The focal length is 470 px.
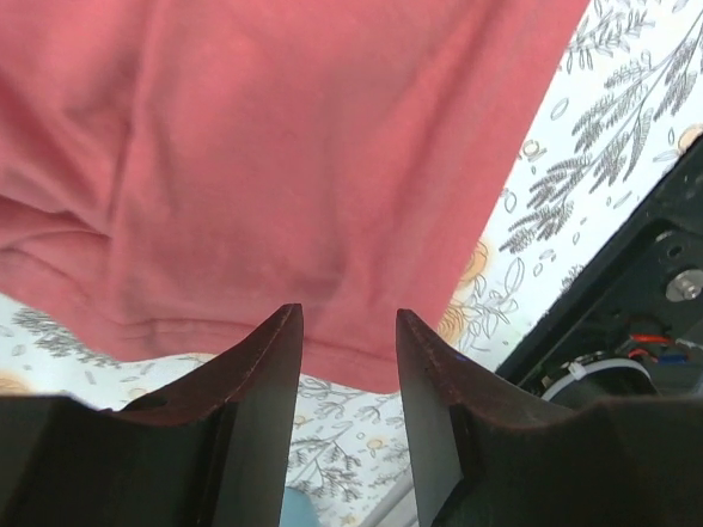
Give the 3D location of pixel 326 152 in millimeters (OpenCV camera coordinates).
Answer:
(-8, -38, 162)

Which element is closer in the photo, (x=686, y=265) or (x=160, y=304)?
(x=160, y=304)

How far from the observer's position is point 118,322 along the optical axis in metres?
0.163

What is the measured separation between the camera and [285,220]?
0.571 feet

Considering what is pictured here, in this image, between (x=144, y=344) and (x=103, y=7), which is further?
(x=144, y=344)

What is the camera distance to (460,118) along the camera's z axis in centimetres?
15.8

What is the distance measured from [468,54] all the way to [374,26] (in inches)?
1.28

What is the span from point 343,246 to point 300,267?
0.019m

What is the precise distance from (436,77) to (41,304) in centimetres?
15.9

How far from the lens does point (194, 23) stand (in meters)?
0.129

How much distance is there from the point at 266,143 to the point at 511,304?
0.140m

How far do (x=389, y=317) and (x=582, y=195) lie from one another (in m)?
0.096

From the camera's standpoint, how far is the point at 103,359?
21.2 cm

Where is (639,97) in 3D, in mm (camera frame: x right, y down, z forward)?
(105, -61, 169)

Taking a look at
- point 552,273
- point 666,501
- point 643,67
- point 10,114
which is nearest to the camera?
point 666,501

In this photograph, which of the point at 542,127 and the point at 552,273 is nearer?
the point at 542,127

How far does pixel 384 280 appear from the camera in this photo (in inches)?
7.66

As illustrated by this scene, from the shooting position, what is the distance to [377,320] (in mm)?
208

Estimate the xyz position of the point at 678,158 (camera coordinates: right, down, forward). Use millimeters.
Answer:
(133, -43, 189)

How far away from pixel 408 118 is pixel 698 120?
0.383 ft

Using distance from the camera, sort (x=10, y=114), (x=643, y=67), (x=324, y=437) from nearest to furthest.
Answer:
(x=10, y=114), (x=643, y=67), (x=324, y=437)

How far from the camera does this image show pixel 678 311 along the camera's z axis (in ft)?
0.797

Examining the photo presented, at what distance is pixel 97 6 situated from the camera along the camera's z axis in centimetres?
12.7
